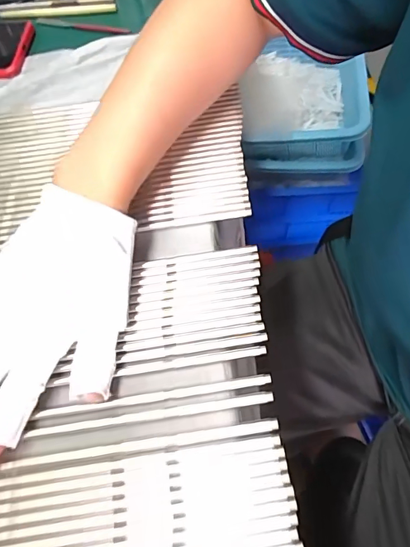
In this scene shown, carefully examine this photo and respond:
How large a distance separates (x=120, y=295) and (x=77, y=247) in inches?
1.57

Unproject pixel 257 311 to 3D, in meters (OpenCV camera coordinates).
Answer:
(0.036, 0.021, 0.280)

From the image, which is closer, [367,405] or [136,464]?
[136,464]

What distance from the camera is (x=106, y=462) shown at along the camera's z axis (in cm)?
26.1

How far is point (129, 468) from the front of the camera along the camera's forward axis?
25.7 cm

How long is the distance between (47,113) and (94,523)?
1.001 ft

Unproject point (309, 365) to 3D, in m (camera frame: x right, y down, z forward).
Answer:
(0.099, 0.080, 0.403)

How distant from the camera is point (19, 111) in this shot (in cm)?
37.8

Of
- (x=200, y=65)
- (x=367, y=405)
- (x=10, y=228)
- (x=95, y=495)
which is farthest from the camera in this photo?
(x=367, y=405)

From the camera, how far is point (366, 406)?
432mm

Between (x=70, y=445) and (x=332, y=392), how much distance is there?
238mm

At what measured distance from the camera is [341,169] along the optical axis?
2.395ft

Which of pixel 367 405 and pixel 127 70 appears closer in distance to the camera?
pixel 127 70

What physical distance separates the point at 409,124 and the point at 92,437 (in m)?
0.25

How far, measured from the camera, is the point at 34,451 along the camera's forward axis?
0.27m

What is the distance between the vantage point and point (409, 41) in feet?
0.64

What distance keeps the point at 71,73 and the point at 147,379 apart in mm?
282

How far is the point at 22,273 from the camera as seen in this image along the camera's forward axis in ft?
0.94

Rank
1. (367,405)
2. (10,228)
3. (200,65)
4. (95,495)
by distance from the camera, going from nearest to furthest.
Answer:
(95,495) → (200,65) → (10,228) → (367,405)

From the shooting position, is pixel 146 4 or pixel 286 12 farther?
pixel 146 4

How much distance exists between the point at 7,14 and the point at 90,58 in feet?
0.42

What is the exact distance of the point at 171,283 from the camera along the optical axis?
297mm

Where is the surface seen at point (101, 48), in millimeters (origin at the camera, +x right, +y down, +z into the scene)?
(-95, -215, 391)
